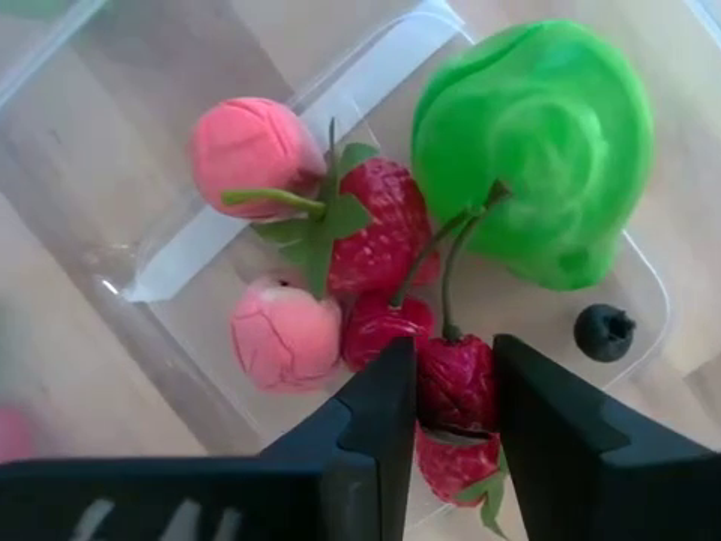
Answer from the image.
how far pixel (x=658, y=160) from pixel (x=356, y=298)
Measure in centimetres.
Approximately 8.8 centimetres.
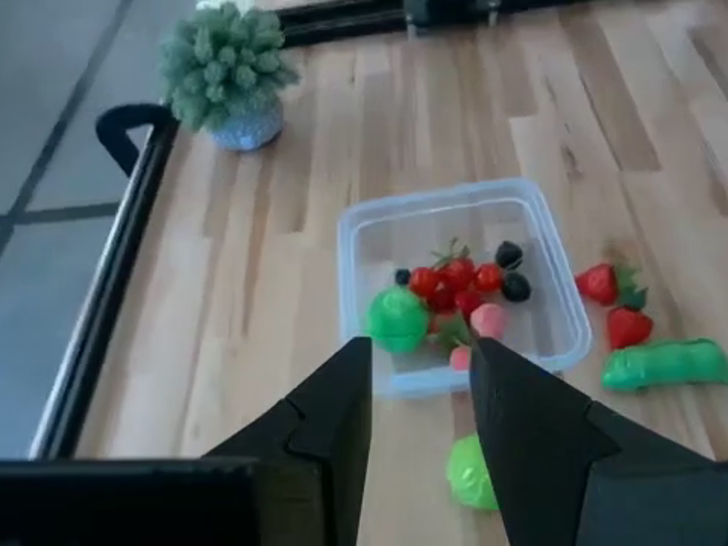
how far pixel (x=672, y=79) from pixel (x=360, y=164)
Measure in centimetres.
Approximately 36.9 centimetres.
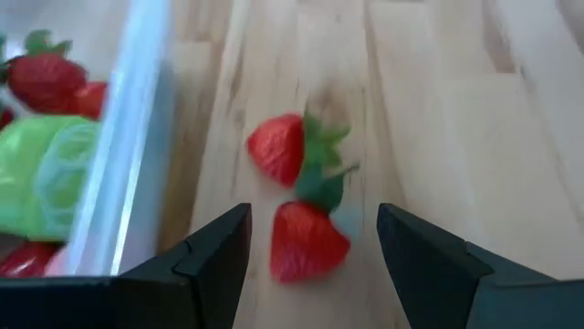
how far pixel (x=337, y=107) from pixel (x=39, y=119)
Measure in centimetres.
Approximately 13.5 centimetres.
